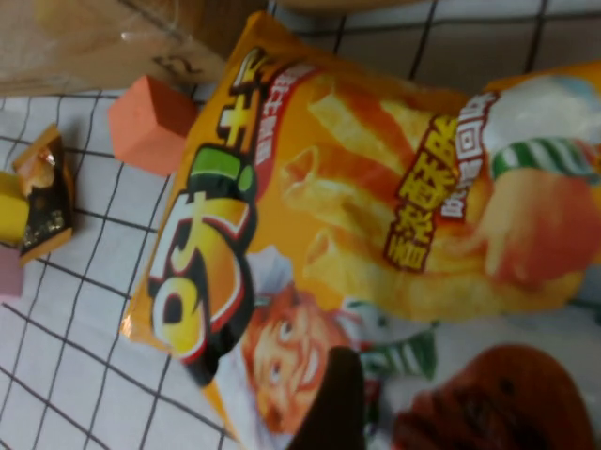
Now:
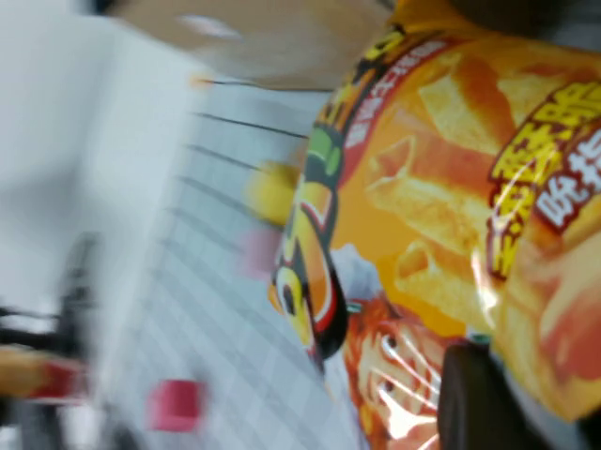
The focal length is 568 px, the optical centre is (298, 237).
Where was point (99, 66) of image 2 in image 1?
out of view
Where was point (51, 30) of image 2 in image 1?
out of view
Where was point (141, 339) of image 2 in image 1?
out of view
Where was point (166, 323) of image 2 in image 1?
out of view
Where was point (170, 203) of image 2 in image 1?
out of view
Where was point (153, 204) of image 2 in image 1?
out of view
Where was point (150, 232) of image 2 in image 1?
out of view
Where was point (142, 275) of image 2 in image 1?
out of view
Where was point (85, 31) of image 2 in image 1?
out of view
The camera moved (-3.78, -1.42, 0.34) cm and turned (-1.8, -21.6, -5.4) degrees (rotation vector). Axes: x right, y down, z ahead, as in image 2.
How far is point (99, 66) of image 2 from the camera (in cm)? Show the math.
In image 1: out of view, so can't triangulate
Depth ≈ 111.5 cm
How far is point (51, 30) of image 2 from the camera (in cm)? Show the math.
In image 1: out of view, so can't triangulate
Depth ≈ 105.1 cm
